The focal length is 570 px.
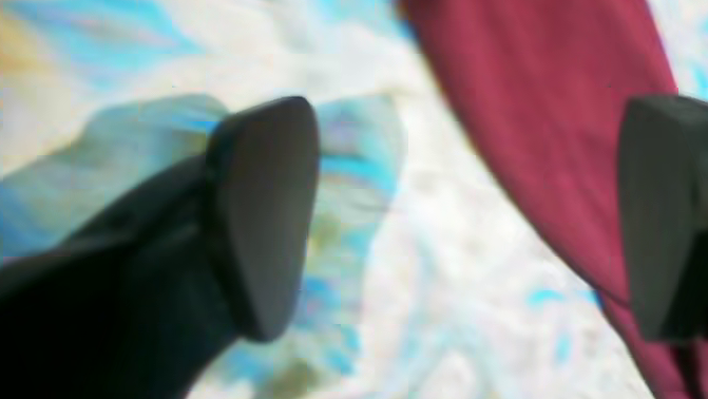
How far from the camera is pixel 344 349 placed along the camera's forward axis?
183 millimetres

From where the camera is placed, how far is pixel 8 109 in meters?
0.13

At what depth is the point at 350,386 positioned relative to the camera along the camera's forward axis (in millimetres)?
186

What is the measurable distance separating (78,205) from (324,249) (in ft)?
0.20

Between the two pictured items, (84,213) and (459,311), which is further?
(459,311)

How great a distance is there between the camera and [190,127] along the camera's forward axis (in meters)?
0.15

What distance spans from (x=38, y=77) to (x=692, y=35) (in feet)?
0.90

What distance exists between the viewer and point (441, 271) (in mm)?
198

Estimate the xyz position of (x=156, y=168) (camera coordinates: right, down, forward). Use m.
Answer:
(-0.045, -0.008, 0.149)

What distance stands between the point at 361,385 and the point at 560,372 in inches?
4.09

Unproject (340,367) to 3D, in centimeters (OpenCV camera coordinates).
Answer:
(-0.3, 5.1, 18.3)

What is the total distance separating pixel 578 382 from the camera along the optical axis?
0.25 m

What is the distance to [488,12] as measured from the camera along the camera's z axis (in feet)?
0.61

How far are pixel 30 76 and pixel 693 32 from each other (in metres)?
0.28

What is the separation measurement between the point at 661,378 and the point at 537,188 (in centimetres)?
15.6

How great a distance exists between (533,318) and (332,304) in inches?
3.66

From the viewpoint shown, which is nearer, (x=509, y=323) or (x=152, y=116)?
(x=152, y=116)

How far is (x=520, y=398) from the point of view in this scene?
0.23 meters

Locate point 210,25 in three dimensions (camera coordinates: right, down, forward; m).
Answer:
(-0.034, -0.043, 0.149)

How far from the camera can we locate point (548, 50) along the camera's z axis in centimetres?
20.5
